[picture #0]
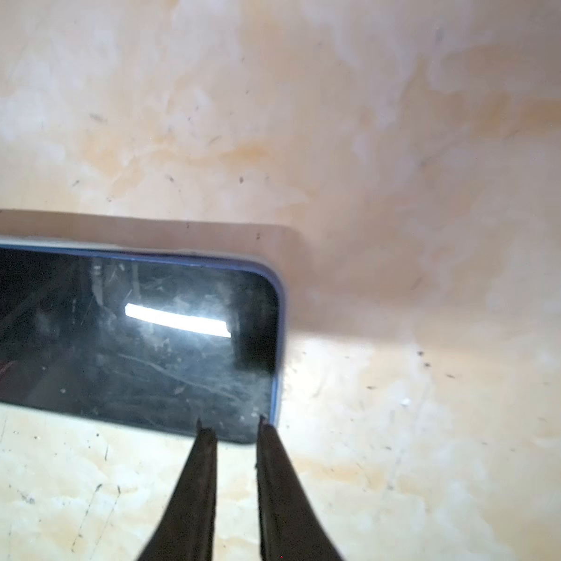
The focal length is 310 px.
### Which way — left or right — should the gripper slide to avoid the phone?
right

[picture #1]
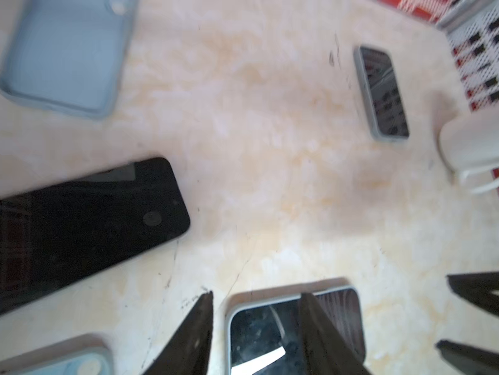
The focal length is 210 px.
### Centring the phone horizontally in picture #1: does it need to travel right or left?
left

